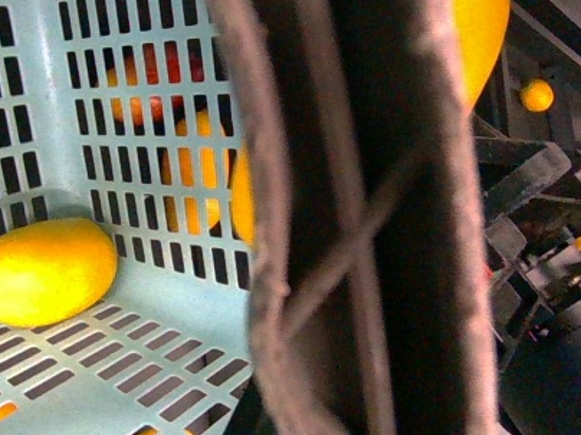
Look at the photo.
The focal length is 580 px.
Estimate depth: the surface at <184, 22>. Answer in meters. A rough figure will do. 0.26 meters
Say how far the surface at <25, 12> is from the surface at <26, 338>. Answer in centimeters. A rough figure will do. 18 centimeters
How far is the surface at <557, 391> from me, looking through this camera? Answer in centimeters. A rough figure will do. 16 centimeters
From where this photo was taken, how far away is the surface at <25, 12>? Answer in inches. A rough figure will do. 12 inches
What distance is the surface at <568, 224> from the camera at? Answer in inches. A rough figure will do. 6 inches
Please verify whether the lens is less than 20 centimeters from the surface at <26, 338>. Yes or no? No
